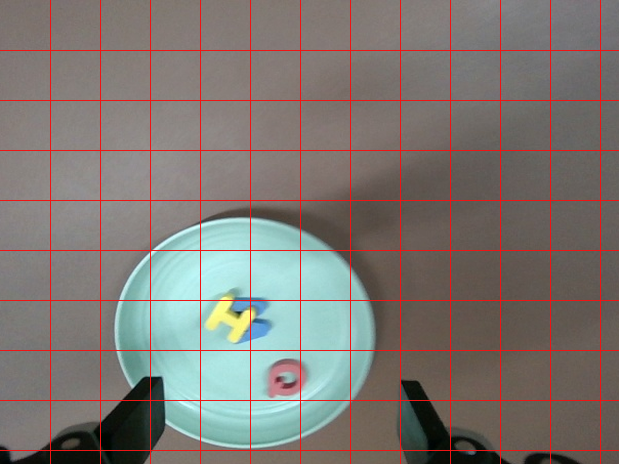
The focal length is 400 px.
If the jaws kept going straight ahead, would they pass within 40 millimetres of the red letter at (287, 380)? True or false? False.
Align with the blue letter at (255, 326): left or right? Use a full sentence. Relative to the end effector, the blue letter at (255, 326) falls on the left.
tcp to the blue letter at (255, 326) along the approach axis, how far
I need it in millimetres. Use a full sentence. Measured along the approach axis, the fingertips are short of the blue letter at (255, 326) by 159 millimetres.
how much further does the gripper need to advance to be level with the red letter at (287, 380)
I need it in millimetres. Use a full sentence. Only counting the approach direction, the red letter at (287, 380) is forward of the fingertip plane by 172 millimetres.
